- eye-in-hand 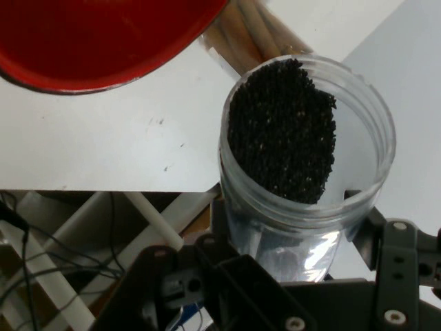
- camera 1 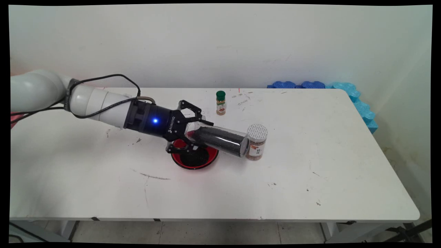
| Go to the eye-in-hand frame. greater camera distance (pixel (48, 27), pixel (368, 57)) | pixel (368, 57) |
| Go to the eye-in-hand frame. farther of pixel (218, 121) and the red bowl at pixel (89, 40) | pixel (218, 121) |
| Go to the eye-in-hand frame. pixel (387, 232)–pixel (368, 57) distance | 29.5in |
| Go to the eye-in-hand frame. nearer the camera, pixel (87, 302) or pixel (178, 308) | pixel (178, 308) |
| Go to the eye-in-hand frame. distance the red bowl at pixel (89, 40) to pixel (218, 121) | 14.0in |
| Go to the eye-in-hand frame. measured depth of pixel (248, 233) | 6.6in |
